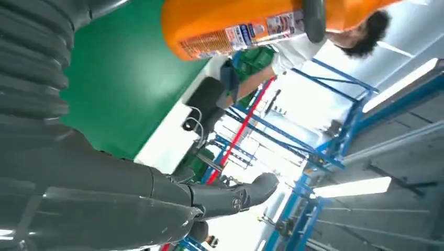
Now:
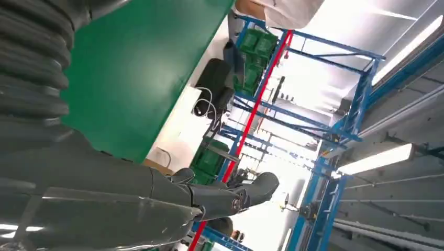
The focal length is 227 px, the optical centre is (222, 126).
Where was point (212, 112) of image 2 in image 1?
[199, 130]
